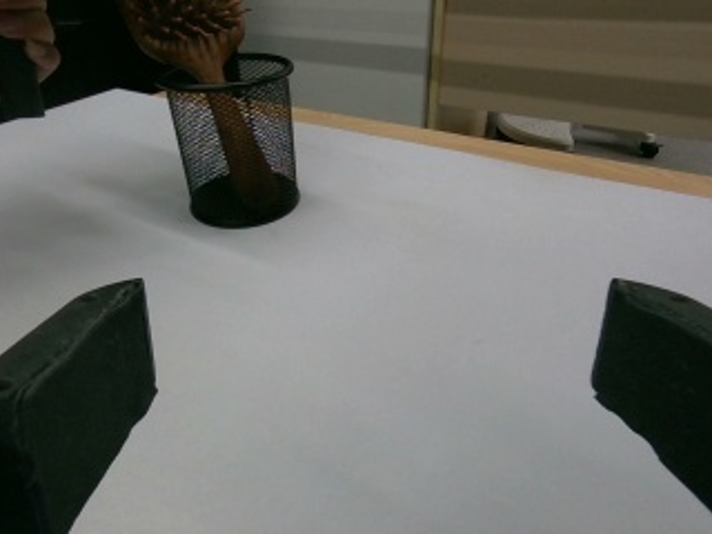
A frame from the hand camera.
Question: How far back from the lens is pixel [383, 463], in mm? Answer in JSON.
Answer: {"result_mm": 189}

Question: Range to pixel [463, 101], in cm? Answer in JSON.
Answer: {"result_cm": 149}

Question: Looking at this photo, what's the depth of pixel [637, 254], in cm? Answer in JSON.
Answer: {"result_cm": 31}

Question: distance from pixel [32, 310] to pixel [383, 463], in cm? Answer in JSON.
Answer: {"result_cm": 22}

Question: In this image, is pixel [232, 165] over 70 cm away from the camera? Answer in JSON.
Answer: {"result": false}

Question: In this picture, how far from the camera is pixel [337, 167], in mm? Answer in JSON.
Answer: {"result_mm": 421}

